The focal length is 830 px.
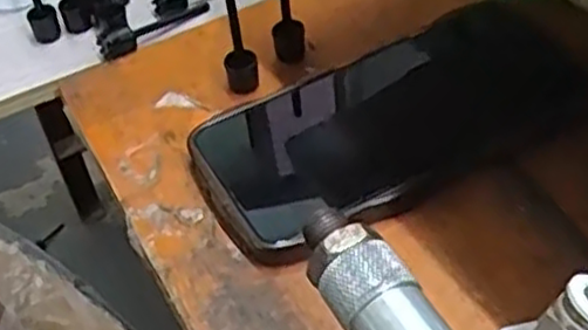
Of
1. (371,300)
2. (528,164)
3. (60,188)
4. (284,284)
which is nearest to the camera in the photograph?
(371,300)

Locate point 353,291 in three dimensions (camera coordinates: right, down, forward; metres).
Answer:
(0.015, 0.033, 0.219)

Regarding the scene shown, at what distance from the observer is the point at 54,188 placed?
1.307 m

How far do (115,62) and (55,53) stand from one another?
0.125ft

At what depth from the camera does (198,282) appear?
312mm

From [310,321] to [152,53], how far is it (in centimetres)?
17.3

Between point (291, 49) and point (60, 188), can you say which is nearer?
point (291, 49)

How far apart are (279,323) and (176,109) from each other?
124 millimetres

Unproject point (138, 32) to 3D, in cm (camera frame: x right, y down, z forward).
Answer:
(-7.8, -6.7, 41.2)

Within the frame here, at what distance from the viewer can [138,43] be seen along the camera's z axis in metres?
0.408

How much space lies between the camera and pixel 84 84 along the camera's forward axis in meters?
0.398

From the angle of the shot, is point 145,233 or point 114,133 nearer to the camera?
point 145,233

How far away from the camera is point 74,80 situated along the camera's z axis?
399 mm

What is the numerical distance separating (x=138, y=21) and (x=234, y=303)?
0.174 meters

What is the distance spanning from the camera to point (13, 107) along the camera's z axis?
40.3cm

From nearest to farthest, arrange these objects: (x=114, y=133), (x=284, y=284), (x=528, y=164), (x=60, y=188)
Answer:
(x=284, y=284) → (x=528, y=164) → (x=114, y=133) → (x=60, y=188)

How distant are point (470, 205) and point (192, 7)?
0.608ft

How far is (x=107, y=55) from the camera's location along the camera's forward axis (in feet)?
1.322

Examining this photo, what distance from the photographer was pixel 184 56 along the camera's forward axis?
0.400 m

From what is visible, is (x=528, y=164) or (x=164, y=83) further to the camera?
(x=164, y=83)

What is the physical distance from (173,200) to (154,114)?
0.182ft

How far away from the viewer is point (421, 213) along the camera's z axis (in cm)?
32.6

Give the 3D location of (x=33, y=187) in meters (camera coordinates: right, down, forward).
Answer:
(-0.418, 0.037, 1.313)
